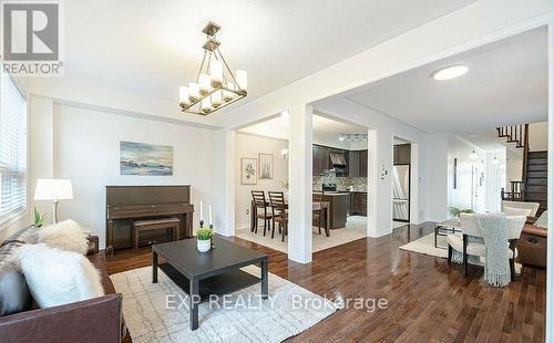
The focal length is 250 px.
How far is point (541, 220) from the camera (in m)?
3.861
